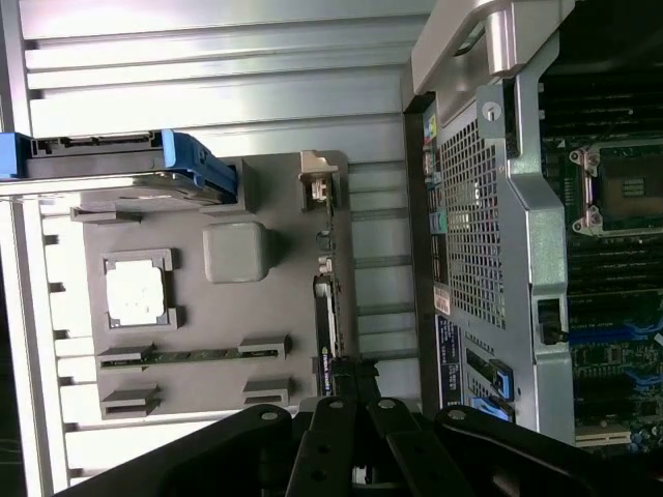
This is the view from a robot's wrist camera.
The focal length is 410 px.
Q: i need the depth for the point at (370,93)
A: Roughly 334 millimetres.
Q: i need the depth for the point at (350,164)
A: Roughly 338 millimetres.
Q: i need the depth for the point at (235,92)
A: Roughly 334 millimetres.
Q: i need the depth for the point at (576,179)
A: Roughly 320 millimetres.
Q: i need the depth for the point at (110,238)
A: Roughly 330 millimetres.
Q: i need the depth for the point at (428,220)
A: Roughly 322 millimetres.
